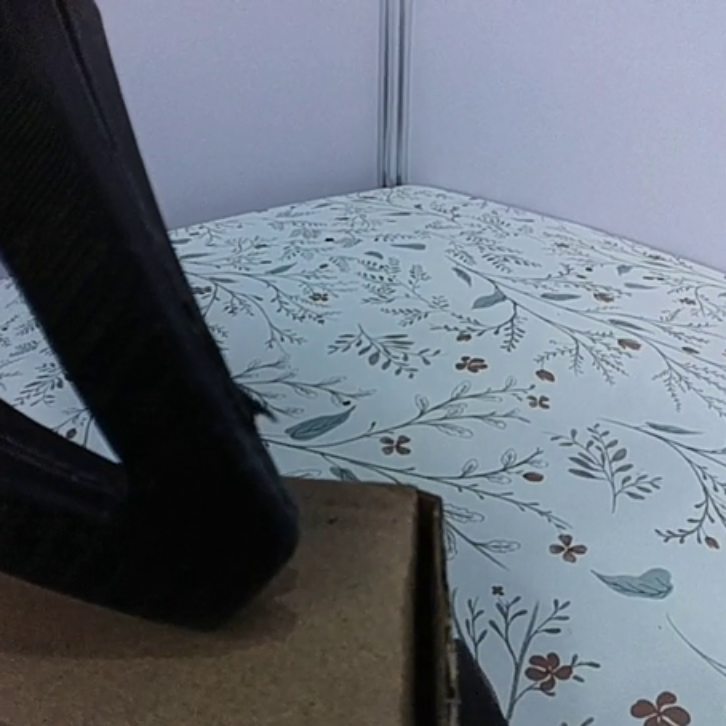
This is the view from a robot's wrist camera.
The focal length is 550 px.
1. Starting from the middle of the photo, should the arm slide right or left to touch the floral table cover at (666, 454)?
right
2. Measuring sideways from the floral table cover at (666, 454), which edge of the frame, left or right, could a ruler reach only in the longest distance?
left
